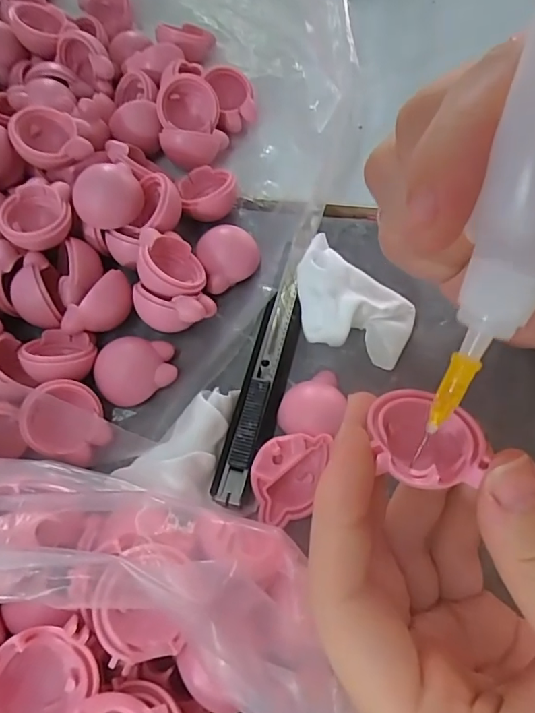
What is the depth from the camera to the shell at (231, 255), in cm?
22.6
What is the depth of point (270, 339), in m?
0.202
